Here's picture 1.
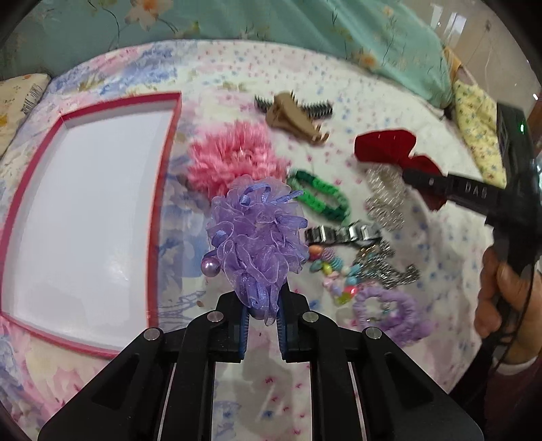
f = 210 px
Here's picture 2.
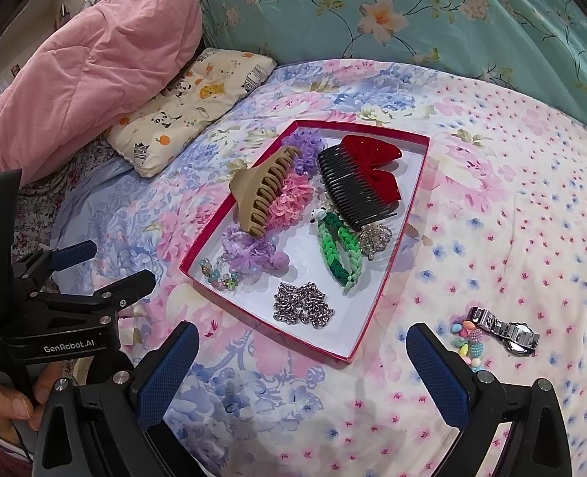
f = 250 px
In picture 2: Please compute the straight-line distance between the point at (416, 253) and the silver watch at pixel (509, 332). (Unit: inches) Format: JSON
{"estimate_in": 5.0}
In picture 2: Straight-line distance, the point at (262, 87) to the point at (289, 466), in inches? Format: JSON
{"estimate_in": 28.2}
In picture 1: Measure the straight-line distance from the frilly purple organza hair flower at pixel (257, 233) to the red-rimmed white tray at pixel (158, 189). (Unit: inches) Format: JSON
{"estimate_in": 4.4}
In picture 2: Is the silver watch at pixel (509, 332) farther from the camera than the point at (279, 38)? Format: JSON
{"estimate": false}
